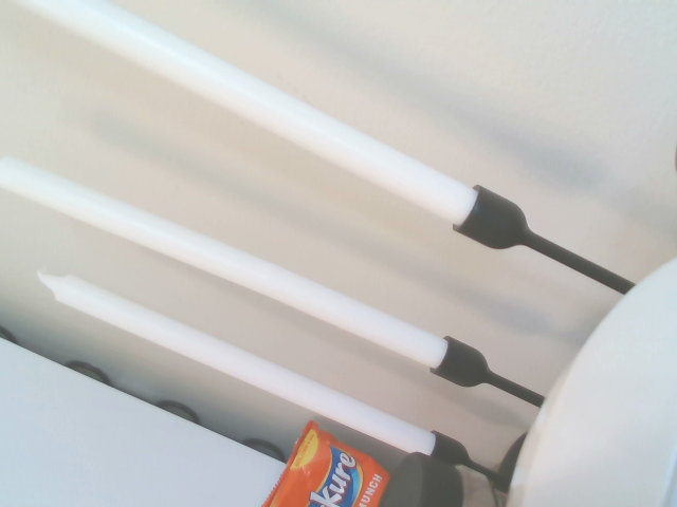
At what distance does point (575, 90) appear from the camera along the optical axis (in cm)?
36.1

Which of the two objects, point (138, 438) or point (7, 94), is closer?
point (7, 94)

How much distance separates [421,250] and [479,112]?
0.112 metres

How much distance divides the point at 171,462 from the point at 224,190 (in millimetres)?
305

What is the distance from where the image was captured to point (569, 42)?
347mm

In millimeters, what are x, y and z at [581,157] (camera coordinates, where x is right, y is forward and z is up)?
(142, 383, 54)

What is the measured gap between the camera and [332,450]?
2.033ft

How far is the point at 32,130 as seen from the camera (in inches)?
19.43

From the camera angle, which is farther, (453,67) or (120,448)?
(120,448)

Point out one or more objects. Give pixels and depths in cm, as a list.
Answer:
- orange snack bag (328, 482): 60.5 cm

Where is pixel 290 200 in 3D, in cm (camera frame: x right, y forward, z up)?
(-3.6, 46.2, 3.5)

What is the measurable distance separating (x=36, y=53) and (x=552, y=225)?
36.8cm

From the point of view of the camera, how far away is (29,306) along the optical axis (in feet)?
2.204

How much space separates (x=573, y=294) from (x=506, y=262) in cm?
5.1

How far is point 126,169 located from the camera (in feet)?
1.616

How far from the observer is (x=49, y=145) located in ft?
1.634

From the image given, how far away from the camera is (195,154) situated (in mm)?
463
